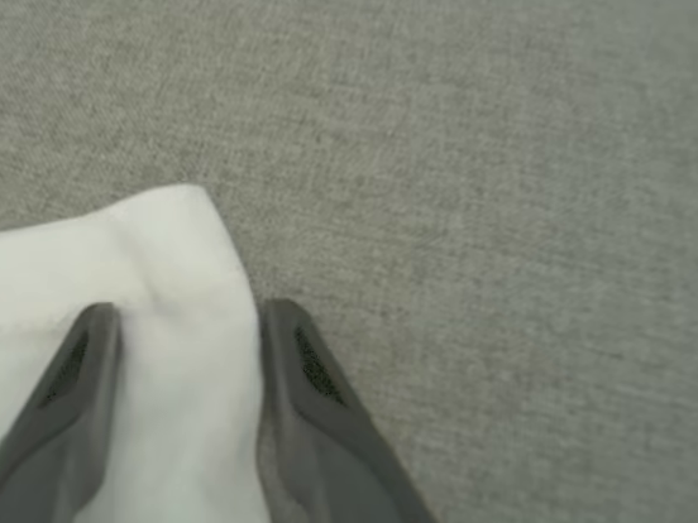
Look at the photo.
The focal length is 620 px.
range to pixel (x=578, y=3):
153 mm.
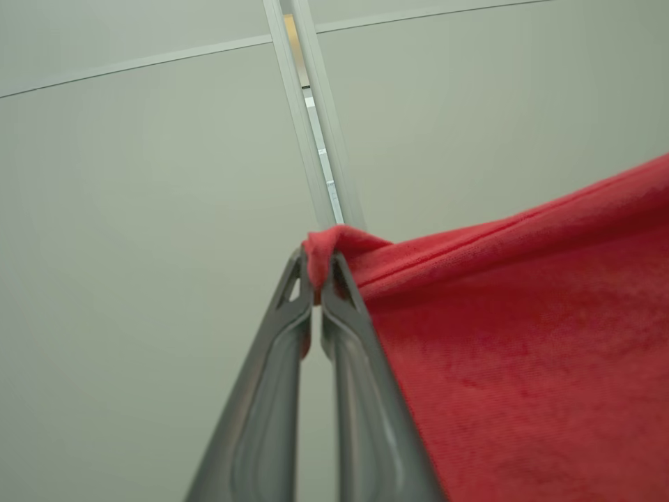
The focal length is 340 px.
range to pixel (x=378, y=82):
681 mm.
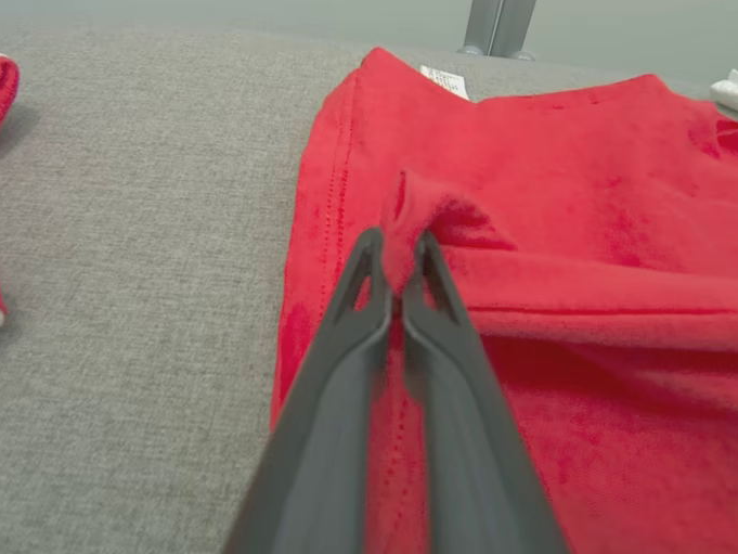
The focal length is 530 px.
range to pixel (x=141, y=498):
136 mm.
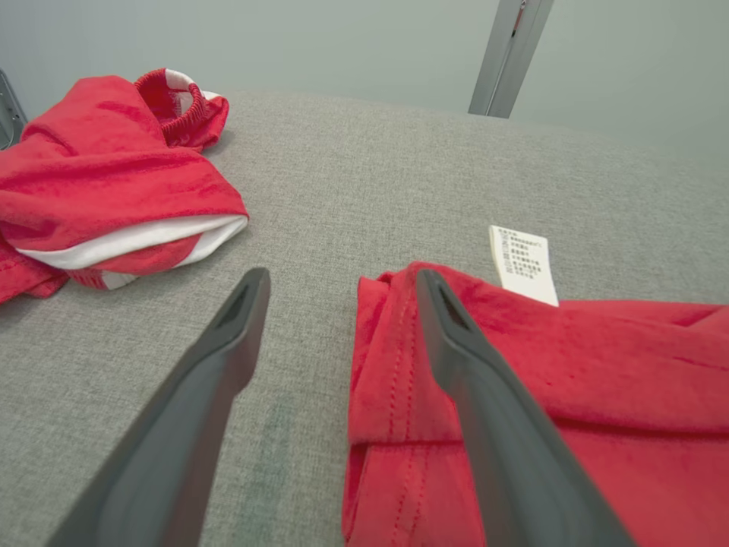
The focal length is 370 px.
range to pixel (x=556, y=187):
261 mm.
